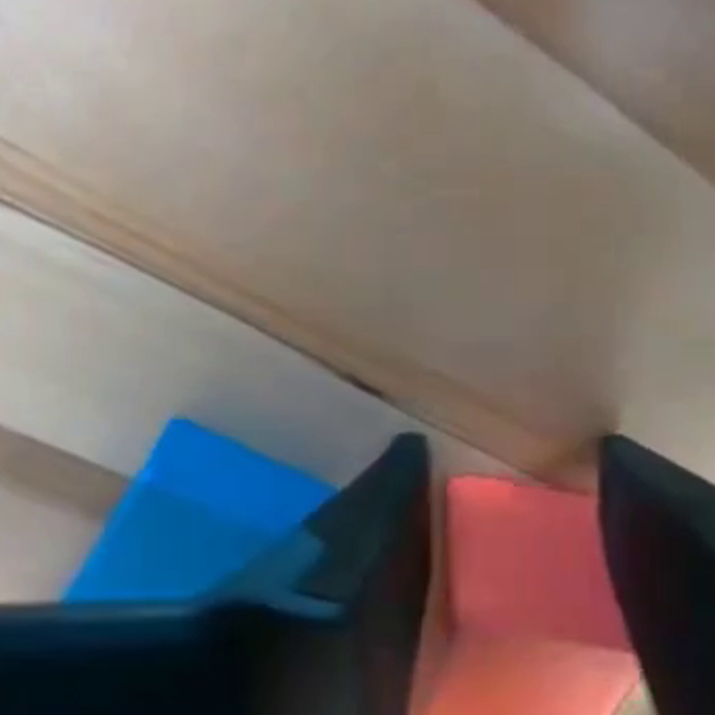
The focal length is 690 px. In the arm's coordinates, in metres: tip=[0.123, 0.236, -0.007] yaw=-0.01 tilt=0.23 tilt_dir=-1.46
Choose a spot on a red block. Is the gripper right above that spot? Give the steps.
Red block: at (521, 565)
Where the gripper would land: (523, 448)
Error right in the picture: about -0.001 m
Error up in the picture: about -0.011 m
Picture right, in the arm's axes = (cos(yaw), sin(yaw)) = (cos(-0.01), sin(-0.01)) = (1.000, -0.010)
Picture up, in the arm's axes = (-sin(yaw), cos(yaw)) = (0.010, 1.000)
Move = error right * picture right + error up * picture up = -0.001 * (1.000, -0.010) + (-0.011) * (0.010, 1.000) = (-0.001, -0.011) m
New position = tip + move = (0.123, 0.236) + (-0.001, -0.011) = (0.122, 0.225) m
Distance to move = sqrt((-0.001)^2 + (-0.011)^2) = 0.011 m
Lined up (within 0.02 m)? 0.011 < 0.02, so yes
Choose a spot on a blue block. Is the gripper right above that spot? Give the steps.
Blue block: at (185, 521)
Where the gripper would land: (523, 448)
Error right in the picture: about -0.052 m
Error up in the picture: about -0.003 m
Picture right, in the arm's axes = (cos(yaw), sin(yaw)) = (cos(-0.01), sin(-0.01)) = (1.000, -0.010)
Picture up, in the arm's axes = (-sin(yaw), cos(yaw)) = (0.010, 1.000)
Move = error right * picture right + error up * picture up = -0.052 * (1.000, -0.010) + (-0.003) * (0.010, 1.000) = (-0.052, -0.002) m
New position = tip + move = (0.123, 0.236) + (-0.052, -0.002) = (0.071, 0.234) m
Distance to move = sqrt((-0.052)^2 + (-0.002)^2) = 0.052 m
Lined up (within 0.02 m)? 0.052 >= 0.02, so no
